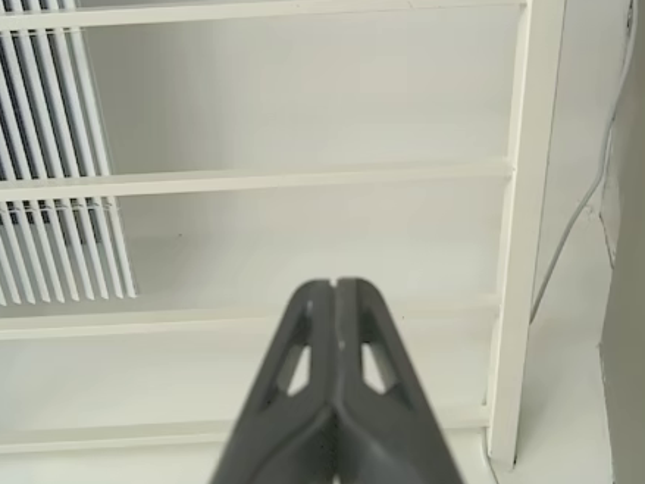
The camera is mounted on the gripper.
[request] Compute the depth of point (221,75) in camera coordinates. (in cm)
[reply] Roughly 103.6cm.
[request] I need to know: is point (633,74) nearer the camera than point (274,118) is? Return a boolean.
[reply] True
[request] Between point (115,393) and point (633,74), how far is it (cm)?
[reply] Roughly 85.7cm.
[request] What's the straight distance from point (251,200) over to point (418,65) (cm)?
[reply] Roughly 32.5cm.
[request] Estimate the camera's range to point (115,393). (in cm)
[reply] Roughly 108.7cm.
